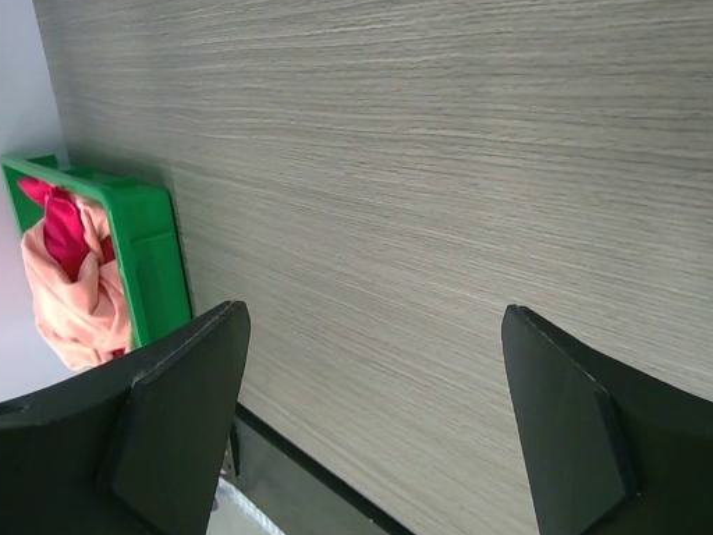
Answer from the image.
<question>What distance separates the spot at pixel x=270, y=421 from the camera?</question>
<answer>502 millimeters</answer>
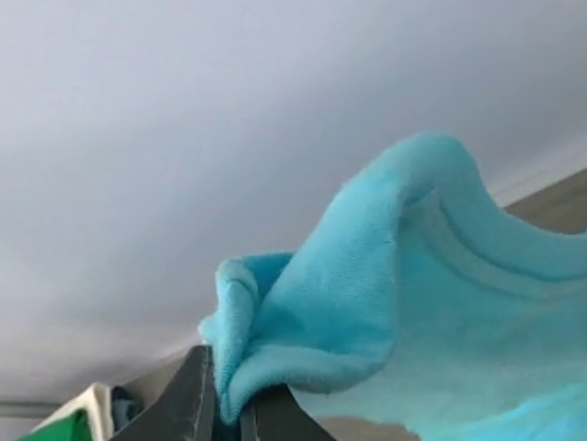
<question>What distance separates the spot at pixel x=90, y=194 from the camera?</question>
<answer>486 millimeters</answer>
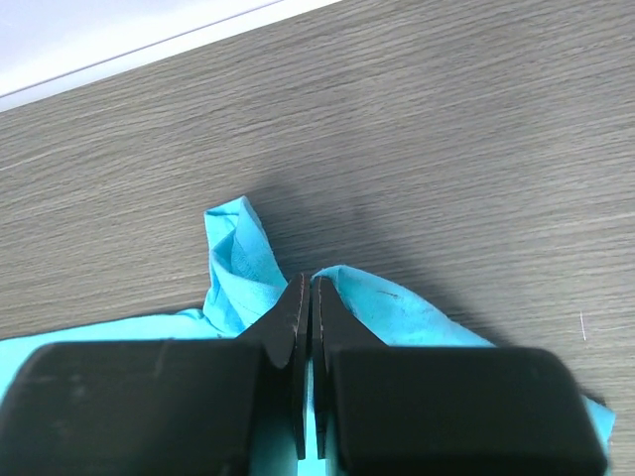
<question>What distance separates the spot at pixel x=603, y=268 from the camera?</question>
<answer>204 millimeters</answer>
